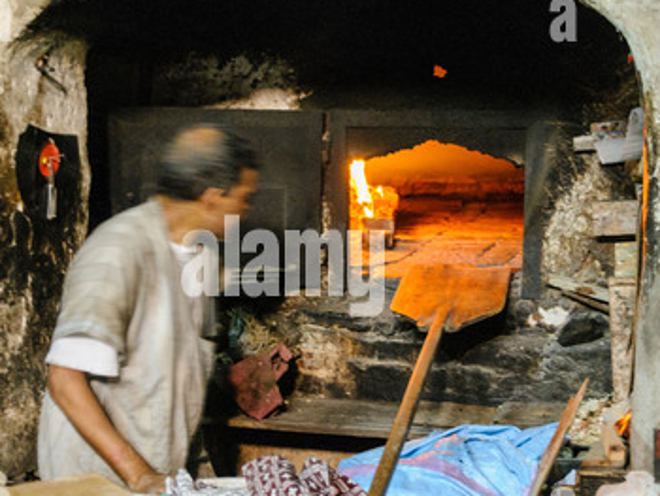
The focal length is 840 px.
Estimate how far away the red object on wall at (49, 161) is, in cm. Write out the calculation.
Opposite edges: (52, 139), (43, 176)
Real size ~ 16.6 cm
Size in pixels = sqrt((52 - 43)**2 + (176 - 139)**2) = 38 px
Distance = focal length * real size / size in pixels = 840 * 16.6 / 38 = 366.9 cm
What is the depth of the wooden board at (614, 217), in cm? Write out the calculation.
Opposite edges: (591, 219), (637, 219)
Real size ~ 24.0 cm
Size in pixels = 637 - 591 = 46 px
Distance = focal length * real size / size in pixels = 840 * 24.0 / 46 = 438.3 cm
